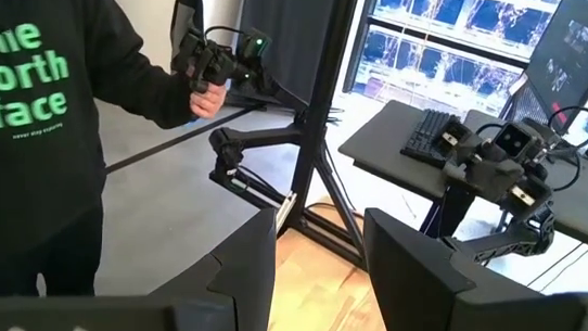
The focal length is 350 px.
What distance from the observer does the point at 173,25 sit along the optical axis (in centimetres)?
284.2

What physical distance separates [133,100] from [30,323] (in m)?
0.783

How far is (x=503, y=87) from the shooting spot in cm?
304.0

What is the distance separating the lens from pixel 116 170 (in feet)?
7.638

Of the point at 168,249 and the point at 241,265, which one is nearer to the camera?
the point at 241,265

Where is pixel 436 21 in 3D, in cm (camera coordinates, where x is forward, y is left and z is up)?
(315.1, -128.2, 129.8)

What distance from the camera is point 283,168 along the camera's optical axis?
2.778m

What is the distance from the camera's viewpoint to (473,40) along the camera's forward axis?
3052 millimetres

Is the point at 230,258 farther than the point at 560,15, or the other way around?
the point at 560,15

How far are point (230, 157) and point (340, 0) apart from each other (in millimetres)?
515

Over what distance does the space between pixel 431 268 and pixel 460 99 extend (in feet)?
11.849

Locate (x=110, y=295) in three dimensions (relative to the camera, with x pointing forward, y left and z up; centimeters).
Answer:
(159.0, 83.6, -59.2)

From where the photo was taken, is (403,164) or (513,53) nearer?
(403,164)

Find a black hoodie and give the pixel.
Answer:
[25,107]

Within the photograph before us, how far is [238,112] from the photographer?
11.633 ft

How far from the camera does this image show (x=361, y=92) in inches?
150.36

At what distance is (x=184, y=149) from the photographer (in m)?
2.728

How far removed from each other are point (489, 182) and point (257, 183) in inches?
24.84
